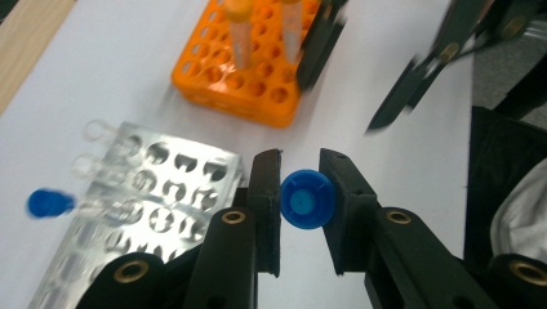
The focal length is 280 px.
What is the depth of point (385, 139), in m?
0.304
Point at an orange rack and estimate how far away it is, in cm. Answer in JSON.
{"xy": [253, 93], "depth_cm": 27.1}
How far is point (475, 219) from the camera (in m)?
0.393
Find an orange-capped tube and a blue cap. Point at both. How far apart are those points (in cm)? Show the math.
Orange-capped tube: at (238, 22), depth ~ 20.1 cm
Blue cap: at (306, 187), depth ~ 8.6 cm
Gap across the image ~ 11.1 cm
Depth gap = 20.1 - 8.6 = 11.5 cm
Straight-line distance = sqrt(gap across the image**2 + depth gap**2) = sqrt(11.1**2 + 11.5**2) = 16.0 cm
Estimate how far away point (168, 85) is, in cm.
31.9
